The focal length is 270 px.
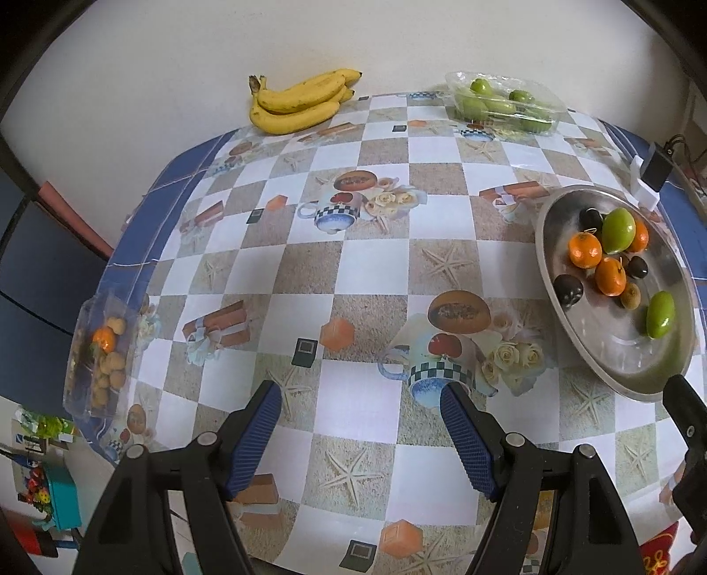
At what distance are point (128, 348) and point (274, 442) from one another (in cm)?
29.1

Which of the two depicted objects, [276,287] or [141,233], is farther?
[141,233]

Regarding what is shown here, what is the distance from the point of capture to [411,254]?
251 millimetres

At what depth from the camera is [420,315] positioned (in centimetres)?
22.6

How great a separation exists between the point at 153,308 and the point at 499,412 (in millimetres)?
430

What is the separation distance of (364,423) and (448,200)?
0.239m

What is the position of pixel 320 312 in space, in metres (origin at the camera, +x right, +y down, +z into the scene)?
(-0.035, 0.002, 0.247)

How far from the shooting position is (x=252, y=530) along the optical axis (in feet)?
0.557

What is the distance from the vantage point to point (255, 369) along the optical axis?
0.237 metres

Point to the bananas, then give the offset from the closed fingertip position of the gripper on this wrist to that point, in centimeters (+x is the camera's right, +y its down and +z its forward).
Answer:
(297,102), offset (-10.6, -39.7, 23.0)

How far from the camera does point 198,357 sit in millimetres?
258

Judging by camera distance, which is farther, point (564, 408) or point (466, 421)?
point (564, 408)

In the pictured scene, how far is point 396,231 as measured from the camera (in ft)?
0.873

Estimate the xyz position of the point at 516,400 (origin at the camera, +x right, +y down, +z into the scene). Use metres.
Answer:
(0.124, 0.070, 0.179)

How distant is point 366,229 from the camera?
10.84 inches

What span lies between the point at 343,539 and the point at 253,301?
0.241 metres

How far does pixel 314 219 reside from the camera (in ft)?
0.975

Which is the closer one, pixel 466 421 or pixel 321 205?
pixel 466 421
